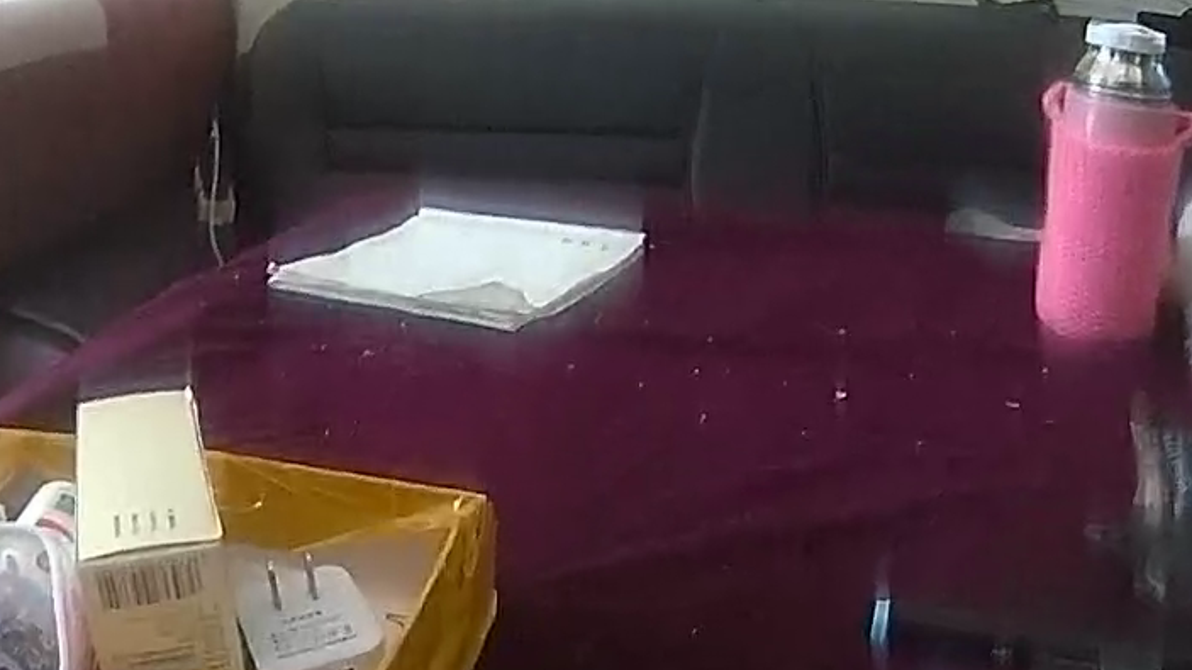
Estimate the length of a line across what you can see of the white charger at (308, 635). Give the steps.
Physical size ~ 4.1 cm
Endpoints: (247, 654), (377, 615)
Size in the image = sqrt((377 - 247)**2 + (654 - 615)**2) = 136 px
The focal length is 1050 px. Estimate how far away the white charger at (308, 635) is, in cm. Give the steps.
Distance = focal length * physical size / size in the image = 1050 * 4.1 / 136 = 31.7 cm
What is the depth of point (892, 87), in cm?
143.1
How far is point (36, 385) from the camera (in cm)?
49.6
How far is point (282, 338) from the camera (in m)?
0.58
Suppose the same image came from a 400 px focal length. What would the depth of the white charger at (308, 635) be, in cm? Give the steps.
Distance = focal length * physical size / size in the image = 400 * 4.1 / 136 = 12.1 cm
